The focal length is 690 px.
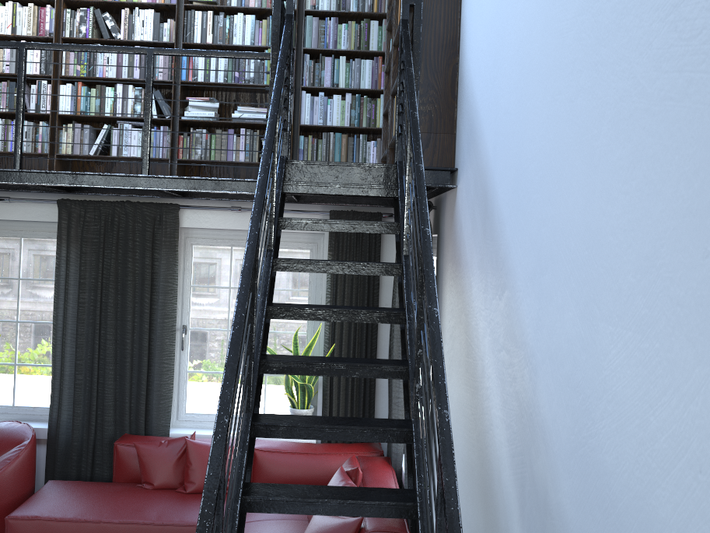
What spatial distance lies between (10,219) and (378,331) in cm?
301

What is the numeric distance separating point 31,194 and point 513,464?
4.52 metres

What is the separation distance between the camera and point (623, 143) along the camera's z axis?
141 centimetres

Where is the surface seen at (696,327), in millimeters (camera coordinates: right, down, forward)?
(544, 96, 1118)

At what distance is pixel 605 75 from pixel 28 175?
155 inches

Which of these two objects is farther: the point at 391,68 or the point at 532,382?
the point at 391,68

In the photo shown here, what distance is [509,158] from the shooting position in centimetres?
233

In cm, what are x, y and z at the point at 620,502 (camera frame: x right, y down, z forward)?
(52, 46, 139)

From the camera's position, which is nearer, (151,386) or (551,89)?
(551,89)

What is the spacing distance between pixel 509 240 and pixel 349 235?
120 inches

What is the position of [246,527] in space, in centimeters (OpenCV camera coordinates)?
(-67, 161, 432)

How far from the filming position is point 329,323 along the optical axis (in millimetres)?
5303

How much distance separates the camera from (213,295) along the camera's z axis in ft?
18.1

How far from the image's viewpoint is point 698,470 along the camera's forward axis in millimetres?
1103

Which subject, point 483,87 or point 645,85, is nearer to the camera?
point 645,85

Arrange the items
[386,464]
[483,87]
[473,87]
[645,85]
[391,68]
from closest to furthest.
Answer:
[645,85], [483,87], [473,87], [391,68], [386,464]

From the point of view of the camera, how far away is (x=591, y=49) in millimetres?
1605

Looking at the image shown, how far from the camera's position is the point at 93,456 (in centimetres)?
530

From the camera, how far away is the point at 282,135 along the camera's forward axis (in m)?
3.23

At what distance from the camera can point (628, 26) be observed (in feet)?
4.60

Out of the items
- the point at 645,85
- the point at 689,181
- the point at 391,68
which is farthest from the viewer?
the point at 391,68

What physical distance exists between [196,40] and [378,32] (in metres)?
1.36

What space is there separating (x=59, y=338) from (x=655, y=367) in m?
4.92
